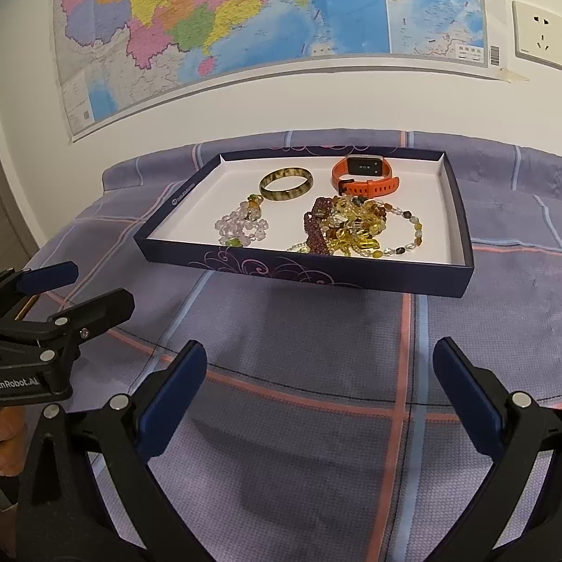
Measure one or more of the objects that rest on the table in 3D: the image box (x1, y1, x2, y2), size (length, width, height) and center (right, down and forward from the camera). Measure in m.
- dark blue box lid: [135, 147, 474, 298], [0.300, 0.064, 0.025], [-0.007, -0.030, 0.230] m

